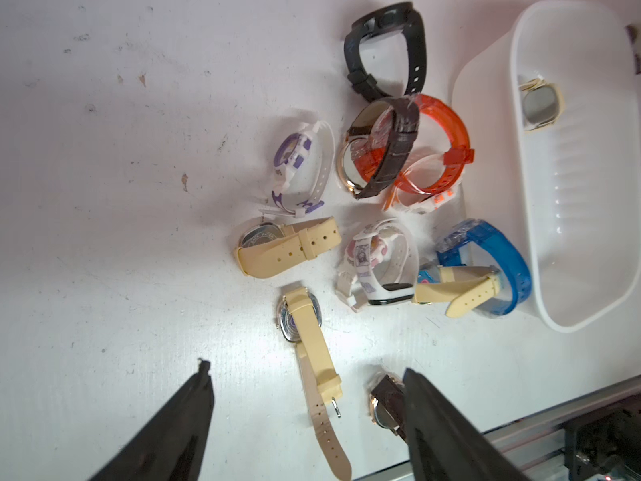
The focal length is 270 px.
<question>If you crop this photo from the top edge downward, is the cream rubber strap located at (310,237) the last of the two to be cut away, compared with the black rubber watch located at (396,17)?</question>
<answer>yes</answer>
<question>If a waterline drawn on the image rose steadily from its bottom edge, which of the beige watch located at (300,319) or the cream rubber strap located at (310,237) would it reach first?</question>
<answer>the beige watch</answer>
